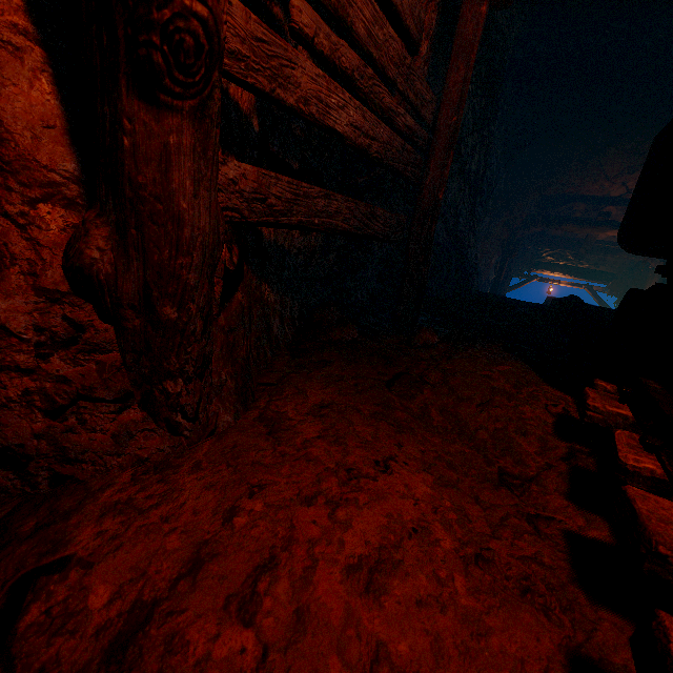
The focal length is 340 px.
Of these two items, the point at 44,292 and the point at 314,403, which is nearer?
the point at 44,292

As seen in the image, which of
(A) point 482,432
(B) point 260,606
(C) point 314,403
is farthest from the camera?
(A) point 482,432

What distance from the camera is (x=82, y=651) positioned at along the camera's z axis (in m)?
0.60

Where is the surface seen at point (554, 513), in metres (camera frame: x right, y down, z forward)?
(0.80, 0.65, 1.23)

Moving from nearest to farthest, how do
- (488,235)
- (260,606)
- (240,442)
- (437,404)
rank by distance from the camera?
(260,606)
(240,442)
(437,404)
(488,235)

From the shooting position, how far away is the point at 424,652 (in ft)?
2.33

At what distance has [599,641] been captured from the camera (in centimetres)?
79

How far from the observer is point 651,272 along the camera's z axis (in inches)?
430

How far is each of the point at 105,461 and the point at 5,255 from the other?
0.60m

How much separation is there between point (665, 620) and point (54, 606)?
1149 millimetres

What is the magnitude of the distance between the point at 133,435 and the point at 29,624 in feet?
1.46

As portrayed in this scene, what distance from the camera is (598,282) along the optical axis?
595 inches

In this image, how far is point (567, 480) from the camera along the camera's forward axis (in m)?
1.40

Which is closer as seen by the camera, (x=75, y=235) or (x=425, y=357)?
(x=75, y=235)

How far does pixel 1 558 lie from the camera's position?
74 cm

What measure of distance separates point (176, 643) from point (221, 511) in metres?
0.28

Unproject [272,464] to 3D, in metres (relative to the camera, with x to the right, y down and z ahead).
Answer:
(-0.21, 0.42, 1.10)

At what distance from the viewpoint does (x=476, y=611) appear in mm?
794

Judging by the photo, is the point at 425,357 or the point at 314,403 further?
the point at 425,357

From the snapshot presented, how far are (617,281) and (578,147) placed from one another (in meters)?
7.23

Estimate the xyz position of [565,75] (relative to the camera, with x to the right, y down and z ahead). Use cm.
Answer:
(420, -480, 618)

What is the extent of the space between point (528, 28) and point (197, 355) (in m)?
8.15

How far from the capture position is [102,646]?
608mm
